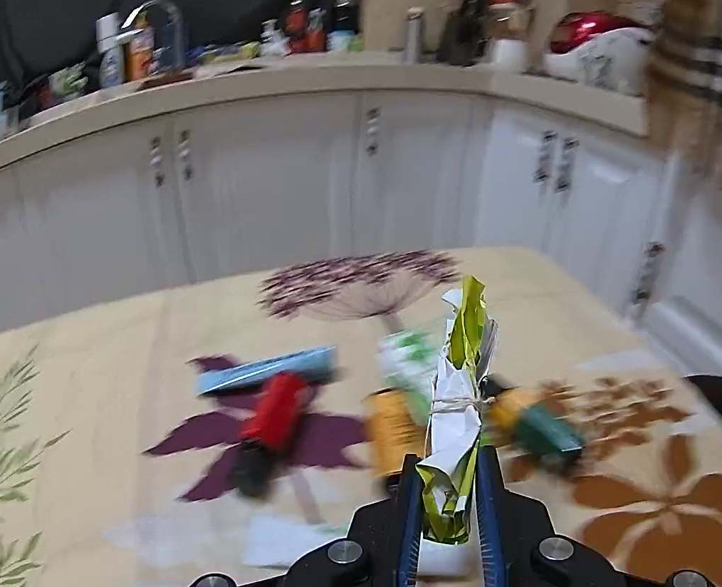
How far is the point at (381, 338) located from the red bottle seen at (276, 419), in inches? I'd say 4.2 in.
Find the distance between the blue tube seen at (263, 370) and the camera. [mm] Approximately 256 mm.
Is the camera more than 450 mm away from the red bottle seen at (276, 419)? Nope
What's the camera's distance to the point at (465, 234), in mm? About 1235 mm.
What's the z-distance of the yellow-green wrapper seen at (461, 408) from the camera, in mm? 123 mm, roughly.
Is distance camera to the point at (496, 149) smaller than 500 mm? Nope
